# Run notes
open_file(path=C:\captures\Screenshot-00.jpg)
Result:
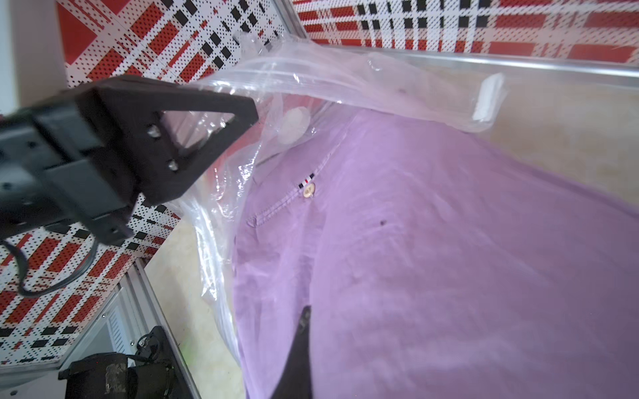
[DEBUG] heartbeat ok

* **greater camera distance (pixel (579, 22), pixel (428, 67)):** pixel (428, 67)
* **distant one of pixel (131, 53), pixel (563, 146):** pixel (131, 53)
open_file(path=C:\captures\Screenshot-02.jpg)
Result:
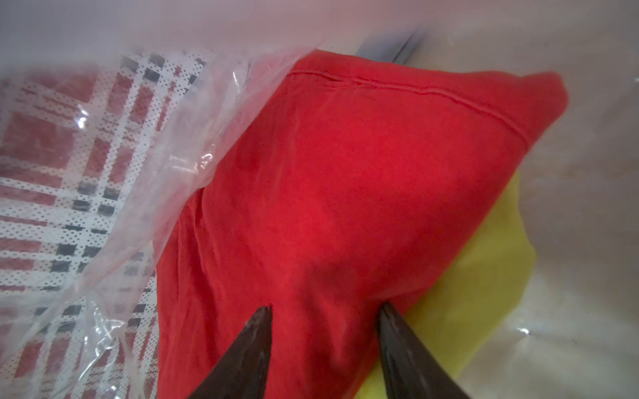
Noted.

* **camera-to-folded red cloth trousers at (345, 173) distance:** 12.8cm
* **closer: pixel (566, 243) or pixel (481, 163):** pixel (481, 163)
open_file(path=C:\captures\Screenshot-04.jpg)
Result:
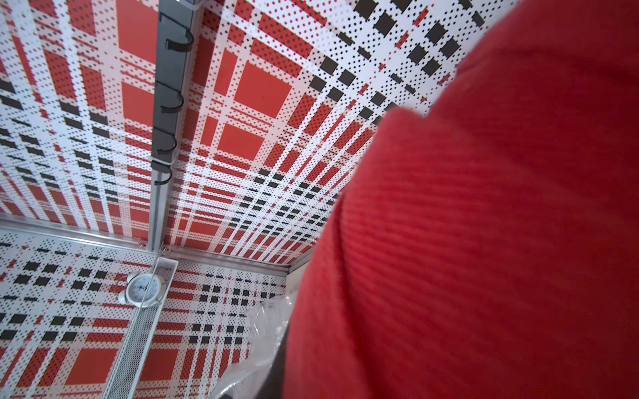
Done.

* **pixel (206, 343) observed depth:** 70.5cm
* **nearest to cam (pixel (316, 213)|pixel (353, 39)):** pixel (353, 39)
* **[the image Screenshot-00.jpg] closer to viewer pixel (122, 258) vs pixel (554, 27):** pixel (554, 27)
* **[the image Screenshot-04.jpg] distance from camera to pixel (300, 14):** 27.6cm
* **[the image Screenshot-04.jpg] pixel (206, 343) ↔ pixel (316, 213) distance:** 52.4cm
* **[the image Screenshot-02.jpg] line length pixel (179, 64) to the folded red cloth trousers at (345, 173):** 50.8cm
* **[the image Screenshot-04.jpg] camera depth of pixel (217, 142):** 42.2cm
